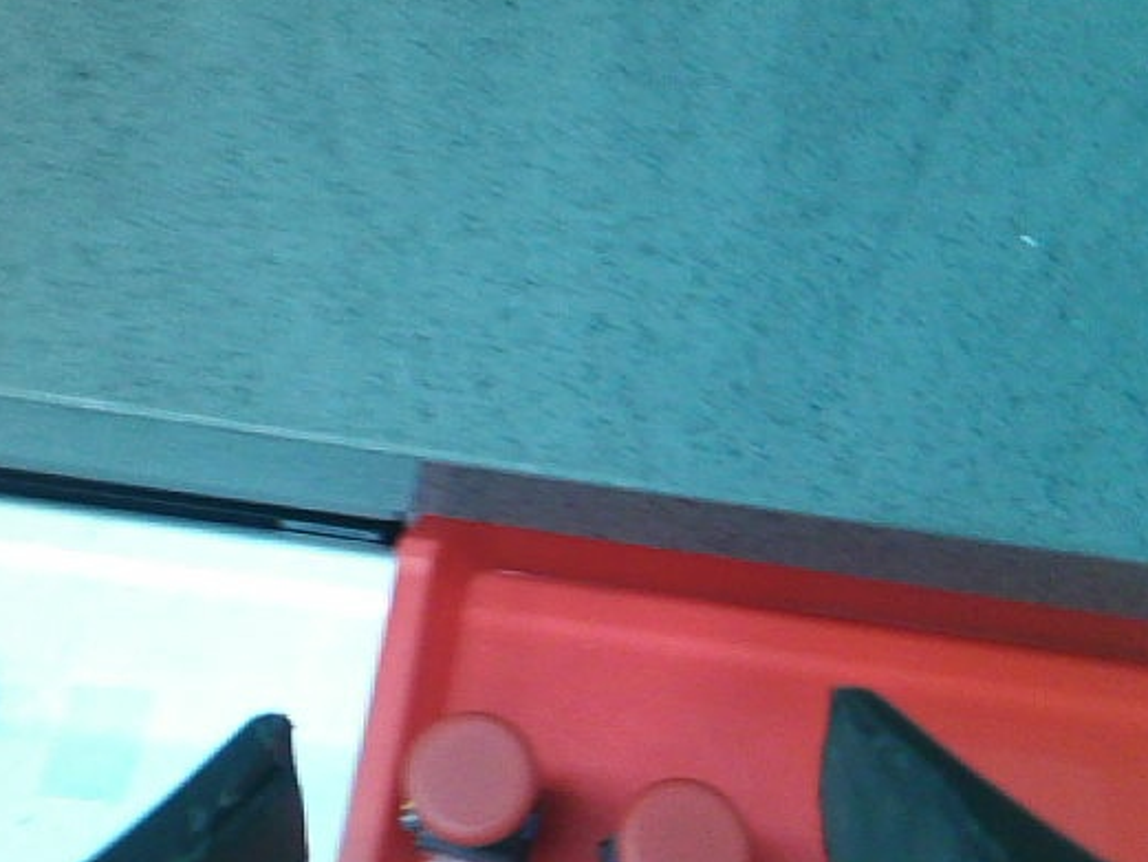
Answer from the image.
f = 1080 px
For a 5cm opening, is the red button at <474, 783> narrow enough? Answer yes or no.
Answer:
Yes
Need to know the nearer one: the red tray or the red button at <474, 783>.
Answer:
red button
